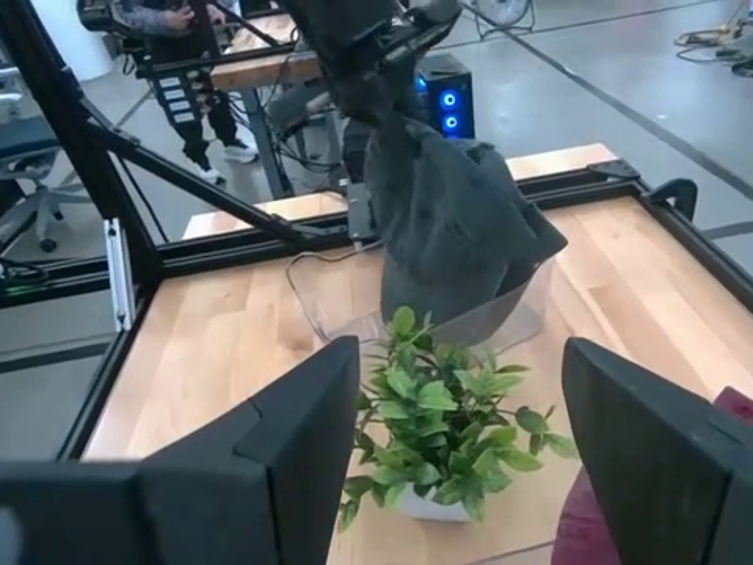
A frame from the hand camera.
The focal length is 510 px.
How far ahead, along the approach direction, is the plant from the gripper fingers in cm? About 18.7 cm
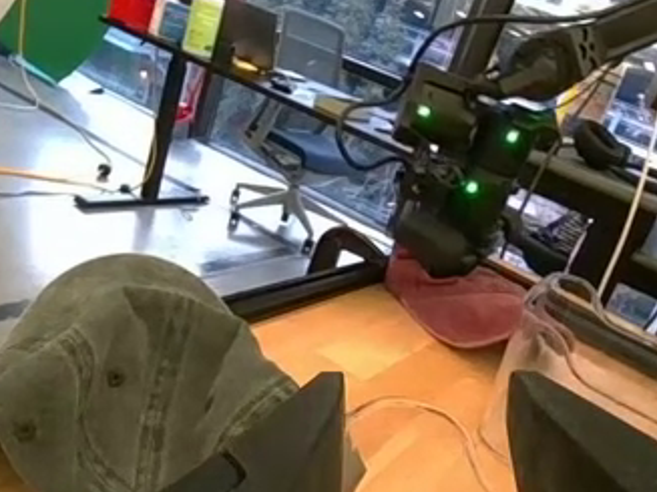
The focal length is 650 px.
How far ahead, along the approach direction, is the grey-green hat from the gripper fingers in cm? About 20.4 cm
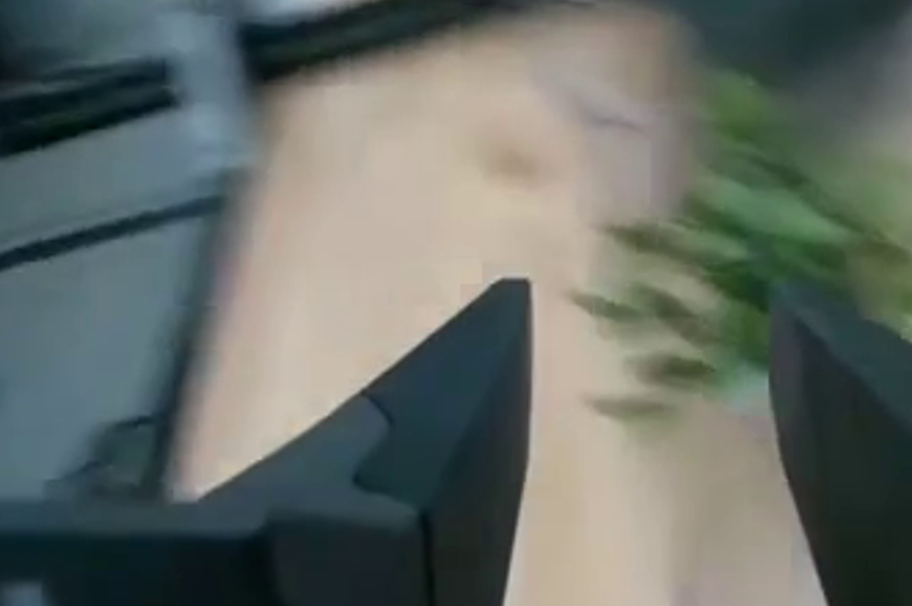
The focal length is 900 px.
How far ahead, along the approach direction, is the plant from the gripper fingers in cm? About 21.3 cm
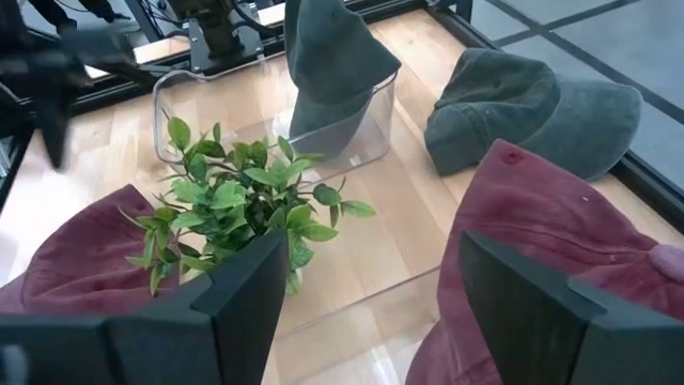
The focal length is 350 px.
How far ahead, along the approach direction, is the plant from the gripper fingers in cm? About 10.7 cm
